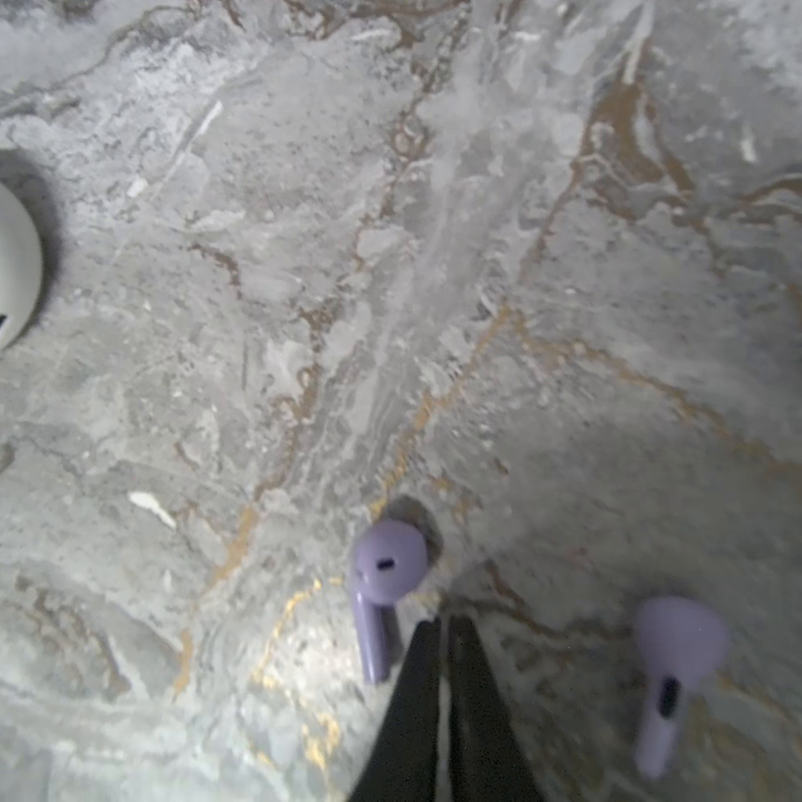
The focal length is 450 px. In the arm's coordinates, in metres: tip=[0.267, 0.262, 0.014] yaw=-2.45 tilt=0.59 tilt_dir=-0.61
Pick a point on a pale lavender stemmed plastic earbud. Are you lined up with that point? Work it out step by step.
Pale lavender stemmed plastic earbud: at (684, 636)
Where the gripper would land: (441, 641)
Error right in the image ≈ 0.046 m
Error up in the image ≈ 0.006 m
Image right, in the arm's axes = (cos(yaw), sin(yaw)) = (cos(-2.45), sin(-2.45)) = (-0.770, -0.638)
Image up, in the arm's axes = (-sin(yaw), cos(yaw)) = (0.638, -0.770)
Move = error right · image right + error up · image up = 0.046 · (-0.770, -0.638) + 0.006 · (0.638, -0.770) = (-0.032, -0.034) m
New position = tip + move = (0.267, 0.262) + (-0.032, -0.034) = (0.235, 0.228) m
Length of the move = √((-0.032)² + (-0.034)²) = 0.047 m
Lined up (within 0.02 m)? 0.047 ≥ 0.02, so no
